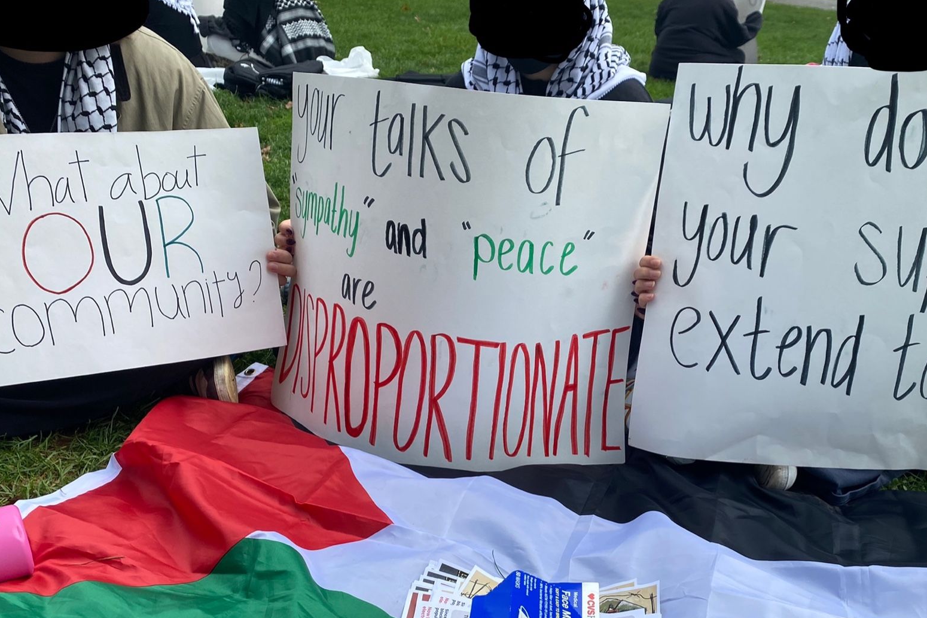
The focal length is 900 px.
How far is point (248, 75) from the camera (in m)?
6.309
